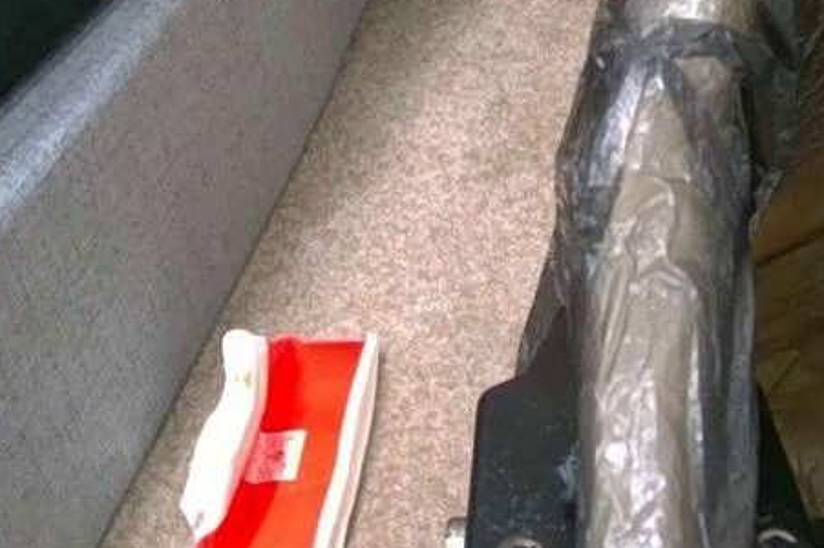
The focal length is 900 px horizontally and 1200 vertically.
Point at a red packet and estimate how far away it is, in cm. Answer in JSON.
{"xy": [273, 483], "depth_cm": 53.7}
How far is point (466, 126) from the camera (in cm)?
72.1
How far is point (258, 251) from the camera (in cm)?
66.2
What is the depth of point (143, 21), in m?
0.54
